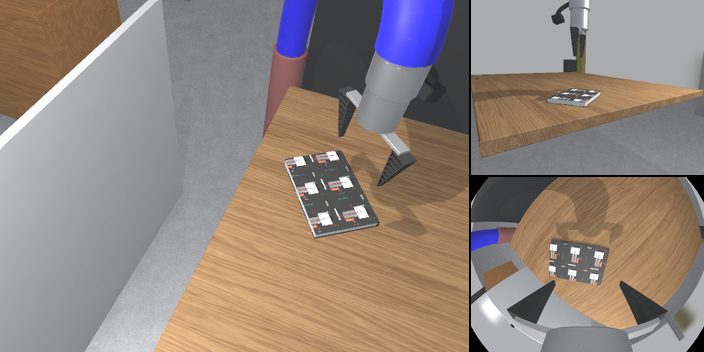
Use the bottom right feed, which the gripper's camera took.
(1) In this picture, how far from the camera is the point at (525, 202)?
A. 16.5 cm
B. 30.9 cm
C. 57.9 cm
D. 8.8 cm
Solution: B.
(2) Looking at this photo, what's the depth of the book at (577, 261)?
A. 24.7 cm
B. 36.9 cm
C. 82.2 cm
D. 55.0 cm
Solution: A.
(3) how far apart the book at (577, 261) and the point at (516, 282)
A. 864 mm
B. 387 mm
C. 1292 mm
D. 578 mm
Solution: D.
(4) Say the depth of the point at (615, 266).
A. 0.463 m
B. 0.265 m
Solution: B.
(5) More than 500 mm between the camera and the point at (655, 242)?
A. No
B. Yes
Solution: A.
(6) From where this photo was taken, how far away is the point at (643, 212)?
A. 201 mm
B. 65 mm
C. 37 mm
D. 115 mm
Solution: A.
